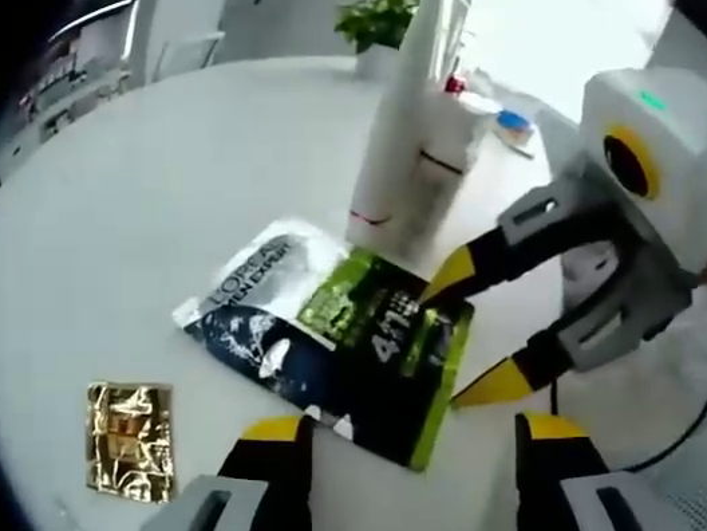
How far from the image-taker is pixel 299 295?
167 mm

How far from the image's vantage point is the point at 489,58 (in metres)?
1.601

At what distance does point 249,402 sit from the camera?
0.121m

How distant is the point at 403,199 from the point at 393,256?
4.7 centimetres

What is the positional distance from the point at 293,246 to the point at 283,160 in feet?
0.448

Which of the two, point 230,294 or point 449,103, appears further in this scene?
point 230,294

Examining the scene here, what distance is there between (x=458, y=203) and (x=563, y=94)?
2262mm

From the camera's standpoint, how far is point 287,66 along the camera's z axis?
775mm

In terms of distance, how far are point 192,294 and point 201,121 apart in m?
0.335

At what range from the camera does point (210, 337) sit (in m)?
0.139

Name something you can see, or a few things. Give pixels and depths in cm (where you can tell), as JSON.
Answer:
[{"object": "black-and-green sachet", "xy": [338, 338], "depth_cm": 15.1}, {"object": "gold foil sachet", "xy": [129, 436]}, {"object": "upright white tubes", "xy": [410, 138], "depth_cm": 14.0}, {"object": "white worktop", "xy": [147, 208]}]

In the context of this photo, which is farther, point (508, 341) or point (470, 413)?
point (508, 341)

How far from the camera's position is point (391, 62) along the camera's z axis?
0.719m

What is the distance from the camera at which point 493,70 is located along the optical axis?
1.649 meters

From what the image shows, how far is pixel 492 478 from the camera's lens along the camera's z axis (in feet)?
0.345

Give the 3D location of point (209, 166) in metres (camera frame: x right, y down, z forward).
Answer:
(-0.154, -0.104, 0.258)

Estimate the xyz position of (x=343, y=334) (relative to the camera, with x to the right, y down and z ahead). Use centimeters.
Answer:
(-0.6, 3.8, 15.4)

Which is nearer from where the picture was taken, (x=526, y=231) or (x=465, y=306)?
(x=526, y=231)
